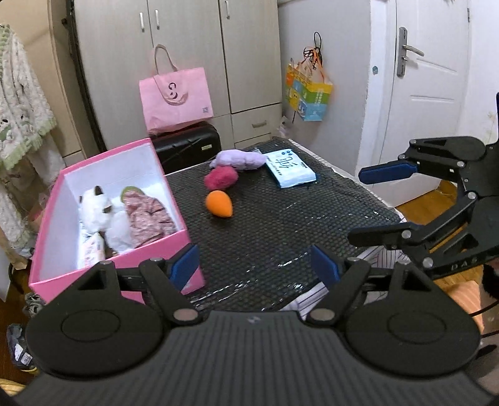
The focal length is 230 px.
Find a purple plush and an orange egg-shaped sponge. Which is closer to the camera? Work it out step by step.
Purple plush: pixel (239, 160), depth ≈ 44.8 cm
Orange egg-shaped sponge: pixel (219, 203), depth ≈ 37.6 cm
Comparison: 37.6 < 44.8
Answer: orange egg-shaped sponge
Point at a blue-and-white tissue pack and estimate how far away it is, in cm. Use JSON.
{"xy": [290, 171], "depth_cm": 45.9}
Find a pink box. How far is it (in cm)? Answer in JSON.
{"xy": [132, 164], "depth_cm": 41.8}
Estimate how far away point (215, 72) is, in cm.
107.1
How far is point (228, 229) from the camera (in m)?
0.37
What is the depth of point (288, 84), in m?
1.07
